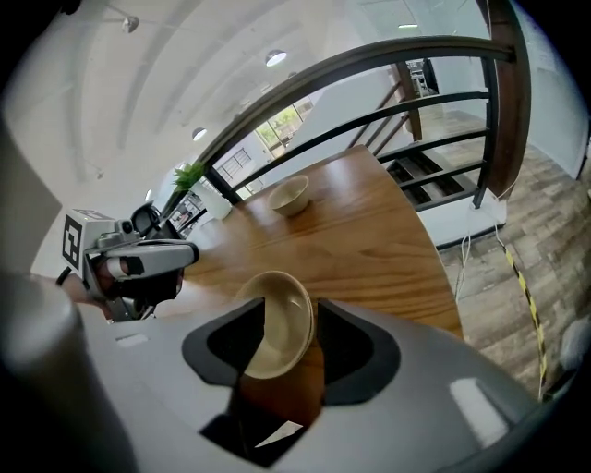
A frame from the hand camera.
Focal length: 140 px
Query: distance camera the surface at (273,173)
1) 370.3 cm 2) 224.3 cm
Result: 2
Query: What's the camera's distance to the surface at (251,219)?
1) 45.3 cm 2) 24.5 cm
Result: 1
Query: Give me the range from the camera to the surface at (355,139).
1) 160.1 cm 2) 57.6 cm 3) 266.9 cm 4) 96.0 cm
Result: 1
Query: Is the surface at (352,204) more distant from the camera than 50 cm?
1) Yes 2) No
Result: 2
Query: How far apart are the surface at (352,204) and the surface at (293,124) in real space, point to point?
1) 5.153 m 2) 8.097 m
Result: 2
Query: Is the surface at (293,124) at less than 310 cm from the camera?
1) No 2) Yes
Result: 1
